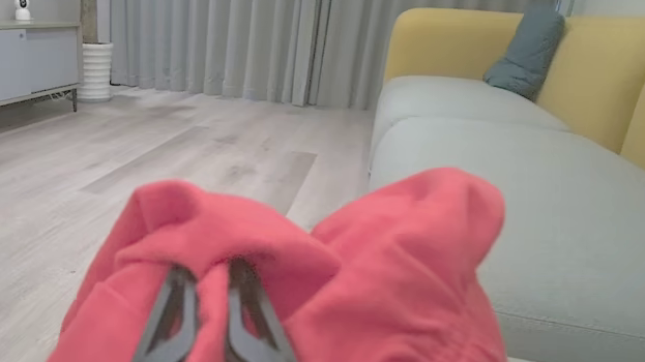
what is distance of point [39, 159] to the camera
192 cm
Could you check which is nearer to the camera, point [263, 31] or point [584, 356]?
point [584, 356]
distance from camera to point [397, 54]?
287 cm
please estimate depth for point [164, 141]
243 cm
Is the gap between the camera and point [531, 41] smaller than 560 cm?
yes
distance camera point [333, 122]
324 cm
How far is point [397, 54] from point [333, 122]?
57 cm
